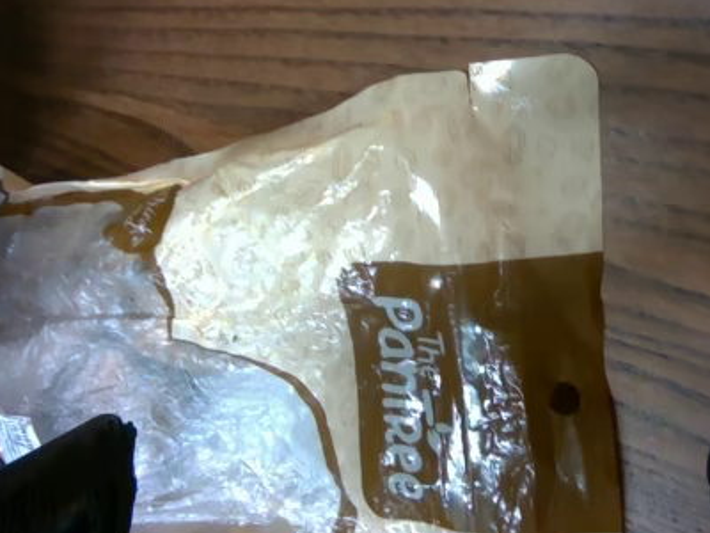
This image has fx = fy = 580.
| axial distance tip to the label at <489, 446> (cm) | 3 |
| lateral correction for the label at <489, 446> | right |
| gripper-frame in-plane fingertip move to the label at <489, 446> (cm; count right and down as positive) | 1, 3 |
